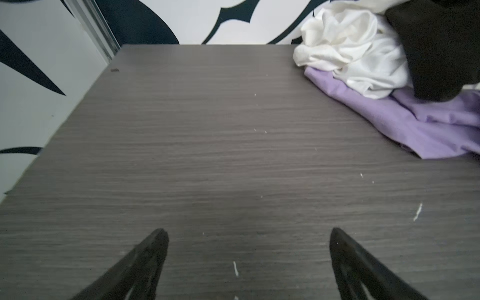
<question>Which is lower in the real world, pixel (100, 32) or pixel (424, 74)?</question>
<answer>It's pixel (100, 32).</answer>
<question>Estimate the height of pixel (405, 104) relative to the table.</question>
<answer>It's 21 millimeters up.</answer>
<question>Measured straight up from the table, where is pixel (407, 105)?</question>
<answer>It's 20 millimeters up.</answer>
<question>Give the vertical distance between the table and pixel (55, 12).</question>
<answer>It's 72 millimeters up.</answer>
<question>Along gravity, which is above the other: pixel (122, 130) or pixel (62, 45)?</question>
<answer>It's pixel (62, 45).</answer>
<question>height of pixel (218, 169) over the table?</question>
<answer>Its height is 0 millimeters.</answer>
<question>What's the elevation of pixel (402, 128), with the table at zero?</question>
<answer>It's 19 millimeters up.</answer>
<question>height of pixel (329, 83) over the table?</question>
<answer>It's 17 millimeters up.</answer>
